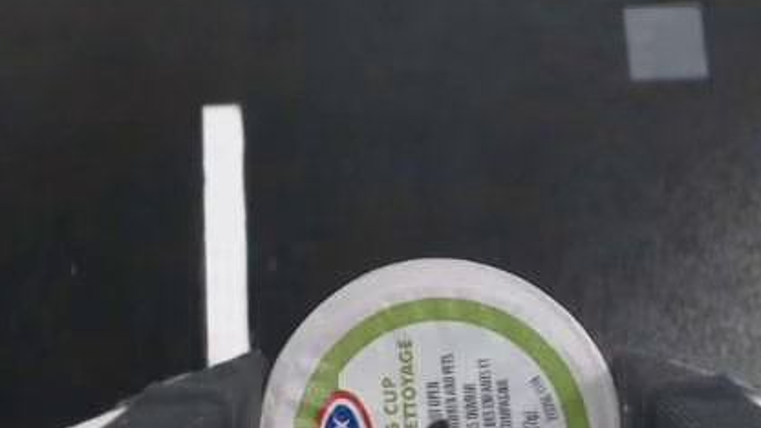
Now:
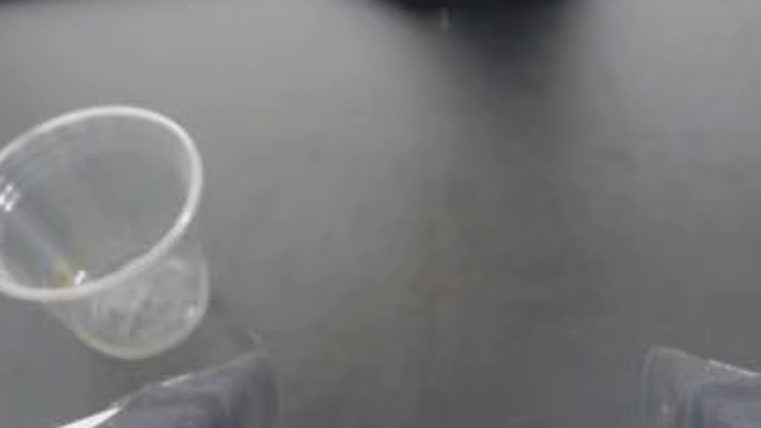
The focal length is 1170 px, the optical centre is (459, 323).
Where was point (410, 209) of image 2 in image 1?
out of view
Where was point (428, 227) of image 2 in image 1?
out of view
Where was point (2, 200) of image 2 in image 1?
out of view
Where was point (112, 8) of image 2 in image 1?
out of view
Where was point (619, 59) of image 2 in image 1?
out of view
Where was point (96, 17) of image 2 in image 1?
out of view
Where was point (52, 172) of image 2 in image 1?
out of view
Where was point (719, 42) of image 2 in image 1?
out of view
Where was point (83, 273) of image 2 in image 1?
out of view
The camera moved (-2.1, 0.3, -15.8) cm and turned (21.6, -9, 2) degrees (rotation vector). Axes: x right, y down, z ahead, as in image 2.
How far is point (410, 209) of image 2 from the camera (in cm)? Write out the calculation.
In image 1: out of view, so can't triangulate
Depth ~ 51.3 cm
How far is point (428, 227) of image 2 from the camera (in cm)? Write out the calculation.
In image 1: out of view, so can't triangulate
Depth ~ 50.6 cm
